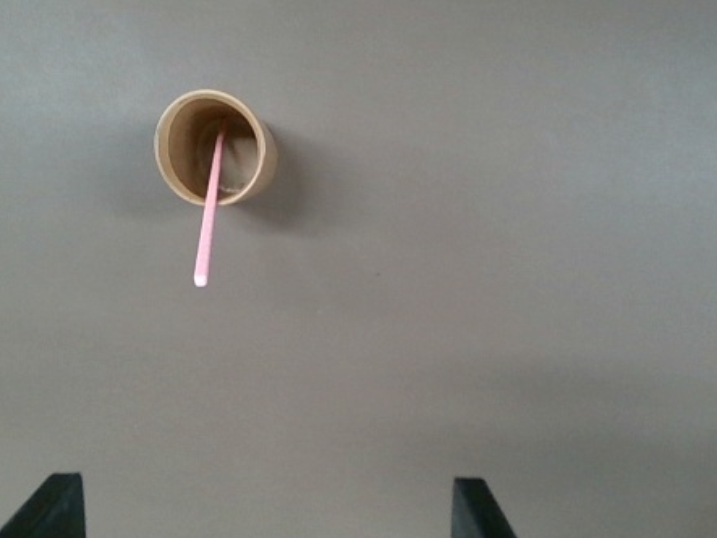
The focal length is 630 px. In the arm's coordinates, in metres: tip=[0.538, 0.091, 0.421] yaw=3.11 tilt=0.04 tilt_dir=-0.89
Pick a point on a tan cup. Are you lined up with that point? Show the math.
Tan cup: pixel (191, 122)
Going straight down, the gripper lands at: (312, 288)
Gap right in the picture: about -0.092 m
Gap up in the picture: about 0.142 m
Picture right, in the arm's axes = (cos(yaw), sin(yaw)) = (cos(3.11), sin(3.11)) = (-1.000, 0.032)
Picture up, in the arm's axes = (-sin(yaw), cos(yaw)) = (-0.032, -1.000)
Move = gap right * picture right + gap up * picture up = -0.092 * (-1.000, 0.032) + 0.142 * (-0.032, -1.000) = (0.087, -0.145) m
Goal = tip + move = (0.538, 0.091) + (0.087, -0.145) = (0.625, -0.054) m
Length of the move = sqrt(0.087^2 + (-0.145)^2) = 0.169 m
Lined up (within 0.02 m)? 0.169 >= 0.02, so no
